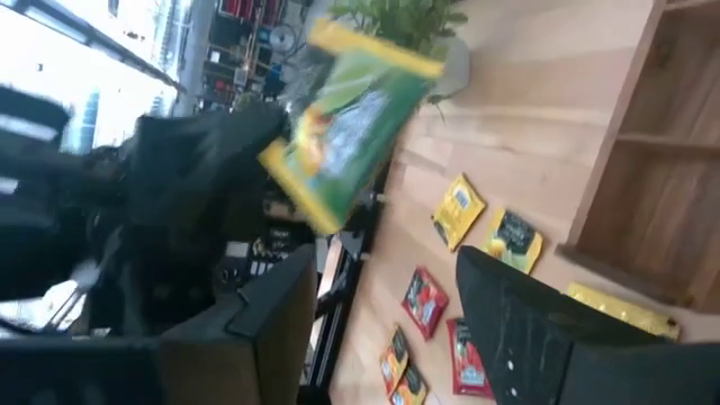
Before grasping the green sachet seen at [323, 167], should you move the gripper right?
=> no
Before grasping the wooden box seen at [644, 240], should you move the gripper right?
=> yes
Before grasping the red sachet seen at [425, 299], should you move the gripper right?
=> yes
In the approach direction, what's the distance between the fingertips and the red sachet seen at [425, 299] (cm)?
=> It's 29.1 centimeters.
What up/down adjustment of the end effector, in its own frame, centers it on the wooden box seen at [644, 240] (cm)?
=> The up/down move of the end effector in its own frame that lines it up with the wooden box seen at [644, 240] is 5.2 centimeters down.
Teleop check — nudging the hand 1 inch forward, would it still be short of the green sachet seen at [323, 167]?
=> yes
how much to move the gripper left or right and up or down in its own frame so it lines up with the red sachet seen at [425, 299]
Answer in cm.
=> To center the red sachet seen at [425, 299] on the tool axis, the gripper moves 7.4 centimeters to the right and 22.2 centimeters down.
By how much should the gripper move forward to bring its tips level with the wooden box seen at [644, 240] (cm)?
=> The wooden box seen at [644, 240] is 11.9 centimeters ahead.
